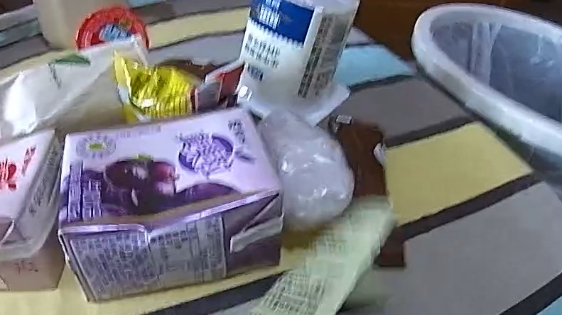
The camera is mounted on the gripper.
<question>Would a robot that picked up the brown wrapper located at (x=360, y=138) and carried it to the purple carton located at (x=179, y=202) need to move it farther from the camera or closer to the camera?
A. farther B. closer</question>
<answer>B. closer</answer>
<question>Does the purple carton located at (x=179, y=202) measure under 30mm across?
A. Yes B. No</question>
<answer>B. No</answer>
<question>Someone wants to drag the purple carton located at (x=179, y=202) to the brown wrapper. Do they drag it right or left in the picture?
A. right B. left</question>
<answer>A. right</answer>
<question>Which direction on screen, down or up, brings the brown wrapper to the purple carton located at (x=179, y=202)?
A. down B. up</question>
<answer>A. down</answer>
